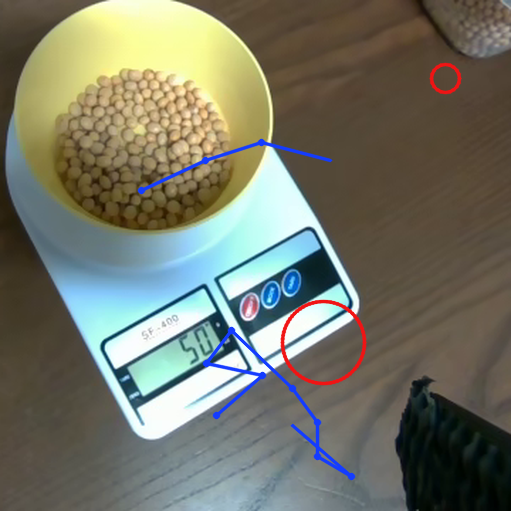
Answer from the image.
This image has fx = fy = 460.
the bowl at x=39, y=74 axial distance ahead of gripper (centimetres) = 16
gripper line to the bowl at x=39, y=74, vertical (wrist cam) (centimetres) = up: 5
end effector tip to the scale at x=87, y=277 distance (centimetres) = 17
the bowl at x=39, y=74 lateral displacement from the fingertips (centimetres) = left: 7
